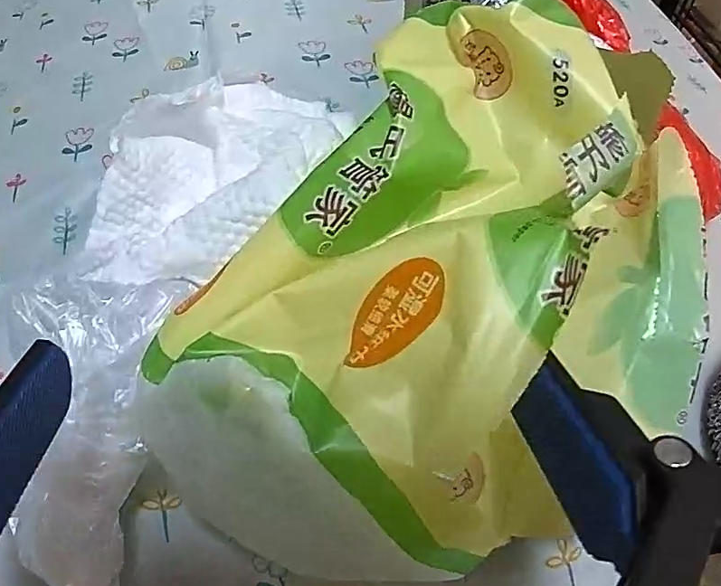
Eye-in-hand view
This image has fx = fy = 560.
Query: Who's closer to the camera, the surface at (631,65) or the surface at (99,179)?
Result: The surface at (631,65).
Query: Give me the range from the camera to the surface at (255,380).
Result: 11 centimeters.
Query: Work out how far the surface at (494,82) is from the camera's viewpoint.
Result: 13 centimeters.
Query: I'd like the distance from the camera to the surface at (620,482).
Result: 7 centimeters.
Query: Report the depth value at the surface at (73,537).
Result: 13 centimeters.
